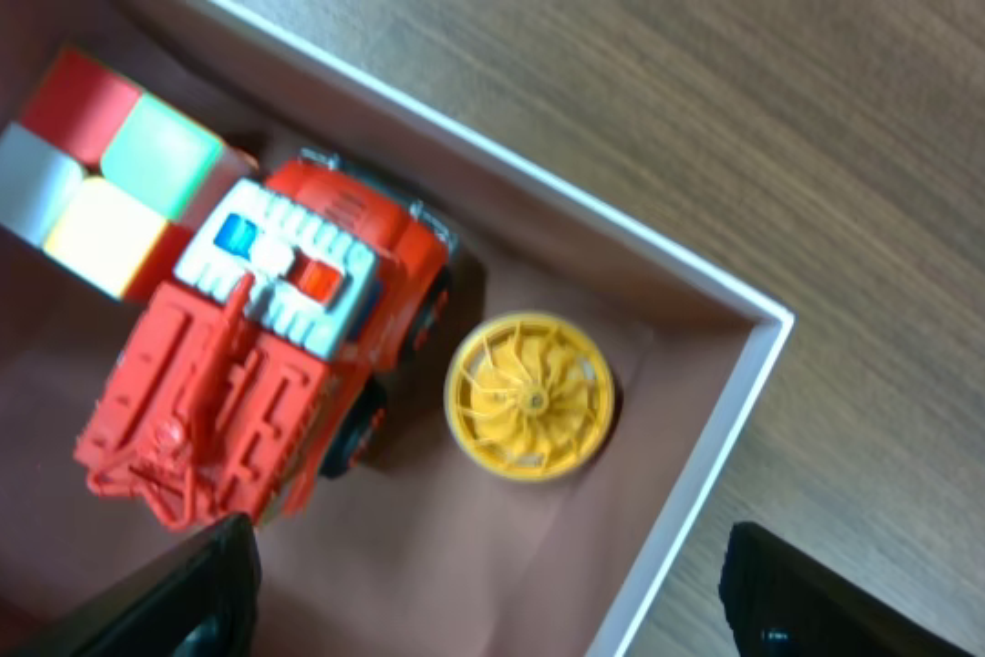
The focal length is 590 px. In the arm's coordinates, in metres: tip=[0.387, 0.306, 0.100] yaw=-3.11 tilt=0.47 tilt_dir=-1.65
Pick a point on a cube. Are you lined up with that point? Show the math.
Cube: pixel (26, 181)
Going straight down, the gripper lands at: (486, 453)
Offset right in the image ≈ -0.117 m
Offset up in the image ≈ 0.073 m
Image right, in the arm's axes = (cos(yaw), sin(yaw)) = (cos(-3.11), sin(-3.11)) = (-1.000, -0.032)
Image up, in the arm's axes = (-sin(yaw), cos(yaw)) = (0.032, -1.000)
Move = offset right × image right + offset up × image up = -0.117 × (-1.000, -0.032) + 0.073 × (0.032, -1.000) = (0.119, -0.069) m
Target = tip + move = (0.387, 0.306) + (0.119, -0.069) = (0.506, 0.237) m
Length of the move = √(0.119² + (-0.069)²) = 0.138 m
Lined up (within 0.02 m)? 0.138 ≥ 0.02, so no
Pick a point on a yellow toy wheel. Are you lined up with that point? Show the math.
Yellow toy wheel: pixel (529, 376)
Going straight down, the gripper lands at: (486, 453)
Offset right in the image ≈ 0.013 m
Offset up in the image ≈ 0.024 m
Image right, in the arm's axes = (cos(yaw), sin(yaw)) = (cos(-3.11), sin(-3.11)) = (-1.000, -0.032)
Image up, in the arm's axes = (-sin(yaw), cos(yaw)) = (0.032, -1.000)
Move = offset right × image right + offset up × image up = 0.013 × (-1.000, -0.032) + 0.024 × (0.032, -1.000) = (-0.012, -0.024) m
Target = tip + move = (0.387, 0.306) + (-0.012, -0.024) = (0.375, 0.282) m
Length of the move = √((-0.012)² + (-0.024)²) = 0.027 m
Lined up (within 0.02 m)? 0.027 ≥ 0.02, so no
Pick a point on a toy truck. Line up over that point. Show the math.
Toy truck: pixel (241, 411)
Going straight down, the gripper lands at: (486, 453)
Offset right in the image ≈ -0.053 m
Offset up in the image ≈ 0.018 m
Image right, in the arm's axes = (cos(yaw), sin(yaw)) = (cos(-3.11), sin(-3.11)) = (-1.000, -0.032)
Image up, in the arm's axes = (-sin(yaw), cos(yaw)) = (0.032, -1.000)
Move = offset right × image right + offset up × image up = -0.053 × (-1.000, -0.032) + 0.018 × (0.032, -1.000) = (0.054, -0.016) m
Target = tip + move = (0.387, 0.306) + (0.054, -0.016) = (0.441, 0.290) m
Length of the move = √(0.054² + (-0.016)²) = 0.056 m
Lined up before moving (within 0.02 m)? 0.056 ≥ 0.02, so no
